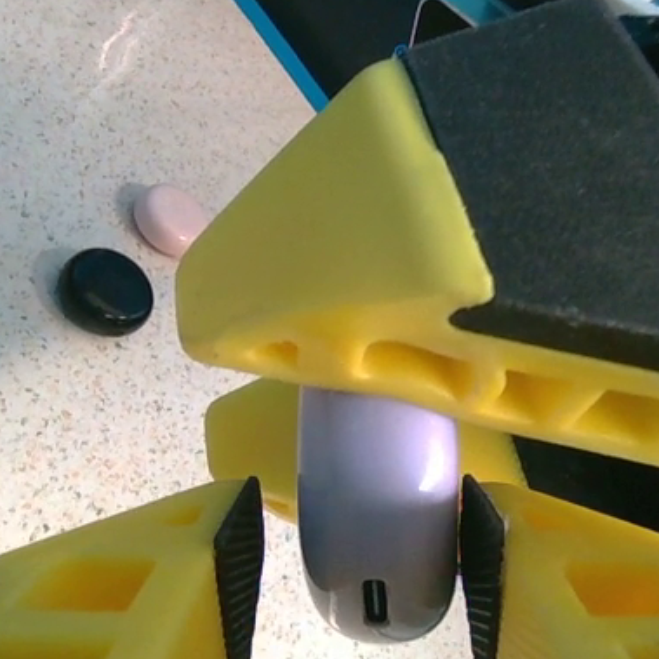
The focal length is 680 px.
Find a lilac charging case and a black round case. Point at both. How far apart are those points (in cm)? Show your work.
Lilac charging case: pixel (374, 505), depth ≈ 8.5 cm
Black round case: pixel (106, 292), depth ≈ 33.6 cm
Difference in the image plane ≈ 12.6 cm
Depth difference = 33.6 - 8.5 = 25.1 cm
Total distance = sqrt(difference in the image plane^2 + depth difference^2) = sqrt(12.6^2 + 25.1^2) = 28.1 cm
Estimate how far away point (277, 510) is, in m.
0.122
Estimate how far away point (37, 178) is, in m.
0.372
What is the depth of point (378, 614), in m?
0.090
